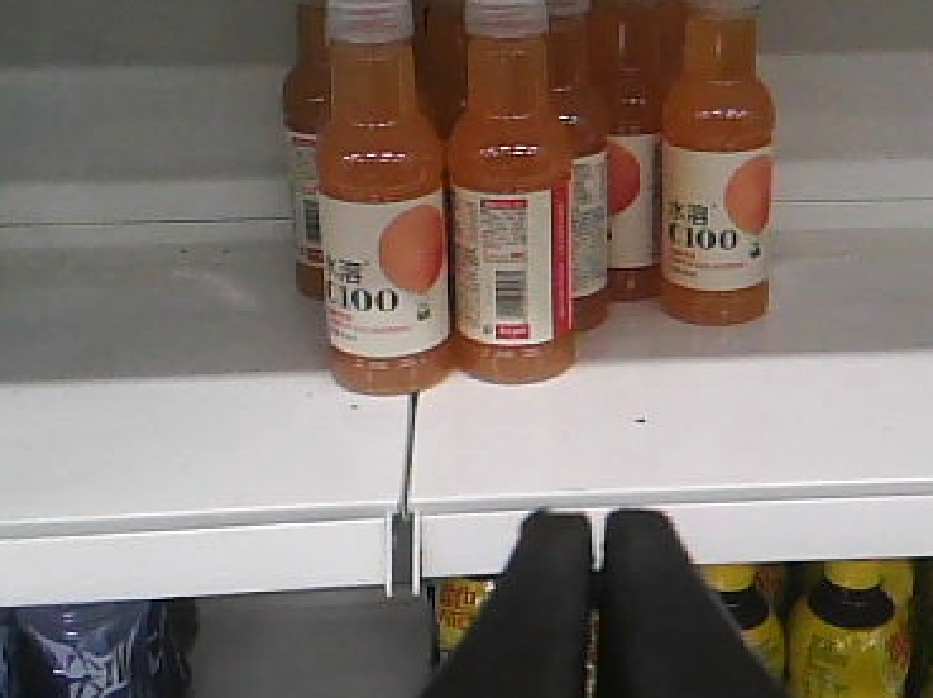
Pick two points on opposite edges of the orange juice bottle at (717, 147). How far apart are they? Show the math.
Physical span ≈ 5.9 cm
Endpoints: (663, 147), (769, 147)
Span in the image = 769 - 663 = 106 px
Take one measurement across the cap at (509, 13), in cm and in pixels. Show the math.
Physical span ≈ 3.8 cm
Endpoints: (466, 13), (547, 13)
Span in the image = 547 - 466 = 81 px
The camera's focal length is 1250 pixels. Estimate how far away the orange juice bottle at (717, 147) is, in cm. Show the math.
Depth = focal length · physical span / span in the image = 1250 · 5.9 / 106 = 69.6 cm
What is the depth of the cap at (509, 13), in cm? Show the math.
Depth = focal length · physical span / span in the image = 1250 · 3.8 / 81 = 58.6 cm
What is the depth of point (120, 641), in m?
0.737
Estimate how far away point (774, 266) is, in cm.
81.0
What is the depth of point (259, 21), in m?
0.801
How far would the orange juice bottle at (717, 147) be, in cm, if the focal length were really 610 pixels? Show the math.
Depth = focal length · physical span / span in the image = 610 · 5.9 / 106 = 34.0 cm
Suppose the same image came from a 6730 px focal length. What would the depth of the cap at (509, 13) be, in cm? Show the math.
Depth = focal length · physical span / span in the image = 6730 · 3.8 / 81 = 315.7 cm
